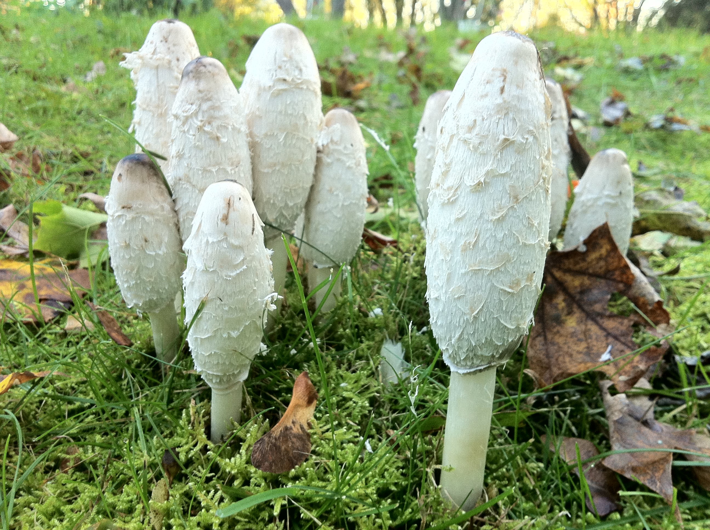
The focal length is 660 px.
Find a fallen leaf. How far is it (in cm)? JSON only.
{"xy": [589, 316], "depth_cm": 27.5}
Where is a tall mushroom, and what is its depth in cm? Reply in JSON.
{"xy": [485, 237], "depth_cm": 18.9}
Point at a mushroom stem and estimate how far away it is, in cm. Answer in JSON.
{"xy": [466, 436], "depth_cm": 21.8}
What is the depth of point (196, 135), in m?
0.23
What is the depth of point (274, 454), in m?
0.21
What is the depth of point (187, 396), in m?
0.25
